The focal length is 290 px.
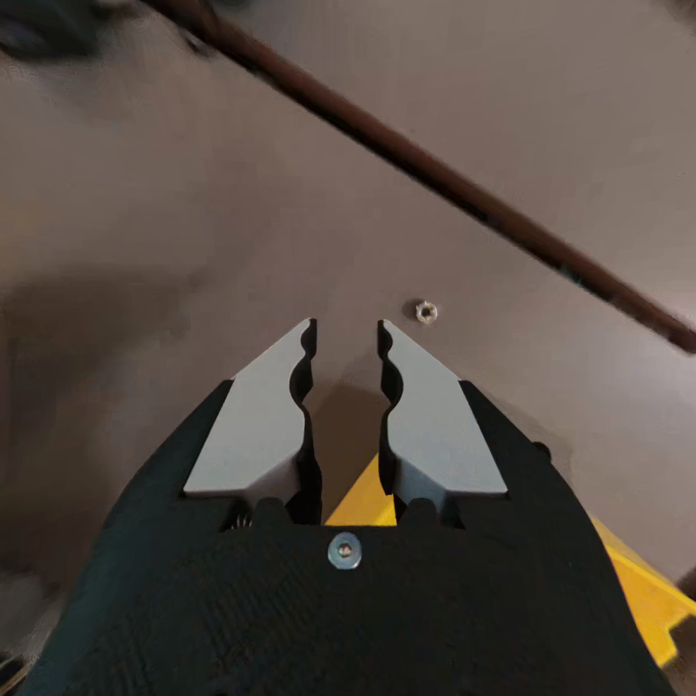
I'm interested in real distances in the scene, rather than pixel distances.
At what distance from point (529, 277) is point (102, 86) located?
37.8cm

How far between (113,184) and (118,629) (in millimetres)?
319

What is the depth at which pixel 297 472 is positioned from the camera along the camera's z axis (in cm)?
7.2

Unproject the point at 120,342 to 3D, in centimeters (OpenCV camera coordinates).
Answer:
(-21.5, -0.6, 27.7)

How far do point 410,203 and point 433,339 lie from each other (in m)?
0.12

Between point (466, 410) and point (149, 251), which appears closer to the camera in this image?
point (466, 410)

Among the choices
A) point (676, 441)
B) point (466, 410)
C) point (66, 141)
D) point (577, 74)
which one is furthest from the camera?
point (676, 441)

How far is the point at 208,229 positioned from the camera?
25.1cm

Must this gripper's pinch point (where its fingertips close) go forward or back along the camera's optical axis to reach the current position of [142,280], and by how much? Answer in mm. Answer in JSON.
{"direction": "forward", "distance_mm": 110}

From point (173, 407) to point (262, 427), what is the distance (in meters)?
0.26

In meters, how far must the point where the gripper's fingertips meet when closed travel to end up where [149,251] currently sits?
0.22

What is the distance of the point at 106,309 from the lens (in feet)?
0.89

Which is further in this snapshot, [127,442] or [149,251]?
[127,442]

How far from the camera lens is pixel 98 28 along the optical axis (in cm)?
22.1

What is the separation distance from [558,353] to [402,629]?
0.911 feet

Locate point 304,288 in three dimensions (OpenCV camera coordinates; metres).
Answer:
(-0.038, -0.053, 0.256)

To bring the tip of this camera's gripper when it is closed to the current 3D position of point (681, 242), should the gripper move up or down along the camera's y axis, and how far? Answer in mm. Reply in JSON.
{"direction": "up", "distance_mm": 70}

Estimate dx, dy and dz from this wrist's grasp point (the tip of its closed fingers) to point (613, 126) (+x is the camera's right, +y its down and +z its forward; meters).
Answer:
(0.199, -0.152, 0.065)

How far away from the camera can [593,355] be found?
0.25 meters

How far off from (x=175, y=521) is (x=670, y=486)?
1.341ft

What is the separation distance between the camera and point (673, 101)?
0.697 ft

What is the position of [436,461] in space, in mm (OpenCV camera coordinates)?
(21, 27, 69)

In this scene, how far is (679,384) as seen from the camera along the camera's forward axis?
0.828 feet

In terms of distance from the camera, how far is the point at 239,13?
0.716 ft

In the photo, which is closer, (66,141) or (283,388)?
(283,388)

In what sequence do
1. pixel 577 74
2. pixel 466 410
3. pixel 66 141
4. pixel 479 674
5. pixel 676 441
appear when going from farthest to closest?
pixel 676 441 > pixel 66 141 > pixel 577 74 > pixel 466 410 > pixel 479 674

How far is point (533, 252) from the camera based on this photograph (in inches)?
9.79
